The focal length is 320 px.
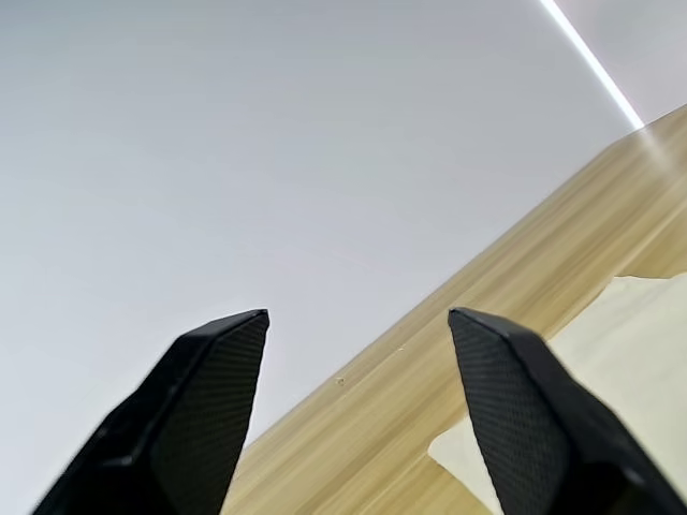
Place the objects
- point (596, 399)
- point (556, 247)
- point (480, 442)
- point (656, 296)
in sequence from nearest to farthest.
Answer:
point (596, 399) → point (480, 442) → point (656, 296) → point (556, 247)

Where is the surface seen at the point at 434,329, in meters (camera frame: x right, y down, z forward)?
(0.136, 0.087, 0.528)

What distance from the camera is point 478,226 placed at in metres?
0.674

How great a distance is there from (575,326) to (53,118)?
2.684 ft

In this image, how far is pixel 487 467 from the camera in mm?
78

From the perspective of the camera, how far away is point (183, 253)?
568 mm

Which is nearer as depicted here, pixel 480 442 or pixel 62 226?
pixel 480 442

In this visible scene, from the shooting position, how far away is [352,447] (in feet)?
1.267

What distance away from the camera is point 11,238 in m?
0.503

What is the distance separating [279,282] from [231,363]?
542 mm

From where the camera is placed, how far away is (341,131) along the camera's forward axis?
0.625m

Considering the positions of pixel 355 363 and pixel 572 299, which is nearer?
pixel 572 299

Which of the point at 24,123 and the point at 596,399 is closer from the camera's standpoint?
the point at 596,399

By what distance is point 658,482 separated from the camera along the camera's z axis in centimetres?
4.4

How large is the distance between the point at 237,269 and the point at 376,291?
26.5 centimetres

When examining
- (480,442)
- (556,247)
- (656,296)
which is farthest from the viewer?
(556,247)

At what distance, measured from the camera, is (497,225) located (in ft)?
2.236

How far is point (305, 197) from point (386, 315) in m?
0.281

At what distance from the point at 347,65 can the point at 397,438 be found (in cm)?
64.7

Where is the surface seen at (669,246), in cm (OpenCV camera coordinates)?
(34.7, -3.3, 35.1)

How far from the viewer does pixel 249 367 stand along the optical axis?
87 millimetres

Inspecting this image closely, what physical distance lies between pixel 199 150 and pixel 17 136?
0.930ft

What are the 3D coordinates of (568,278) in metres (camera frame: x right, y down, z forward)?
(0.279, 0.002, 0.418)
